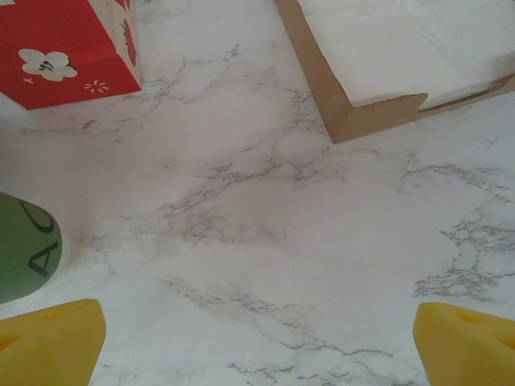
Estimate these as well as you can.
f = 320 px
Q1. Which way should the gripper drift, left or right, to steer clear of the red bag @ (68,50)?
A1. right

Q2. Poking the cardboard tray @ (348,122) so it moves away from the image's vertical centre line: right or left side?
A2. left

